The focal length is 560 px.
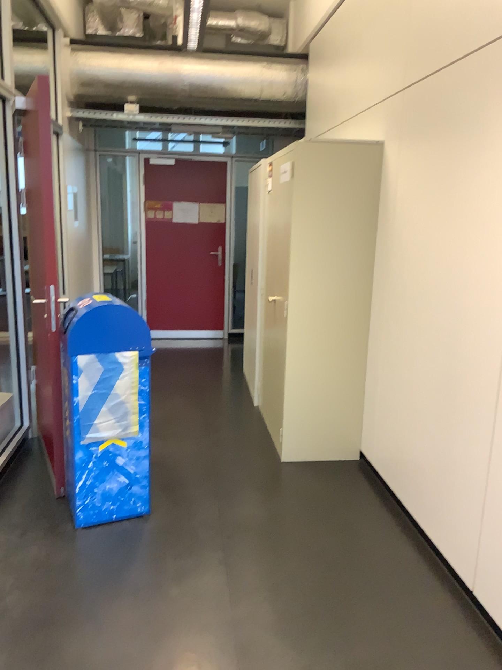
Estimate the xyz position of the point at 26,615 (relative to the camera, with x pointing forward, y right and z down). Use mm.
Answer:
(2057, -827, 1061)

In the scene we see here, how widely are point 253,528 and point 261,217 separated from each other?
8.09ft

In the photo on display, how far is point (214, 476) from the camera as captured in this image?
3205mm

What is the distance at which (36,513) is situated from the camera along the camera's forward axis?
2.74 meters

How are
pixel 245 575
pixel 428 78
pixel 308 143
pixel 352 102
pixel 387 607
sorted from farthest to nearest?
1. pixel 352 102
2. pixel 308 143
3. pixel 428 78
4. pixel 245 575
5. pixel 387 607

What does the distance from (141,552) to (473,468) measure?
145 cm

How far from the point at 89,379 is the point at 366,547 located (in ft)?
4.87

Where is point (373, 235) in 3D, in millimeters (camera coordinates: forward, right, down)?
(3246, 723, -536)

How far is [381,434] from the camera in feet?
10.5

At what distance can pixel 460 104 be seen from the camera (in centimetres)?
226

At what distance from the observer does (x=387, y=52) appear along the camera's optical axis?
3.07 metres

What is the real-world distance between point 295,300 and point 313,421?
0.76 metres

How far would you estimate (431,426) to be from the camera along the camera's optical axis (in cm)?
252

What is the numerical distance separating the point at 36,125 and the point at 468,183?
1.96 meters

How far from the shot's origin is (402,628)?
81.0 inches

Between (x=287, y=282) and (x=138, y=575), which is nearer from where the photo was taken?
(x=138, y=575)

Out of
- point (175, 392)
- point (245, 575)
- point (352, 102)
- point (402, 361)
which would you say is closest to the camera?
point (245, 575)

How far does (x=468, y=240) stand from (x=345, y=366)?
53.1 inches

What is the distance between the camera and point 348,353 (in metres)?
3.36

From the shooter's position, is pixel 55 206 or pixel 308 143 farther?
pixel 308 143

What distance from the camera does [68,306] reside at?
9.13ft

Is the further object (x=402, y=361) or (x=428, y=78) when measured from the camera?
(x=402, y=361)

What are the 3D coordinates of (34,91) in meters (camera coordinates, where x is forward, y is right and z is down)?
(2.63, -1.02, -1.11)
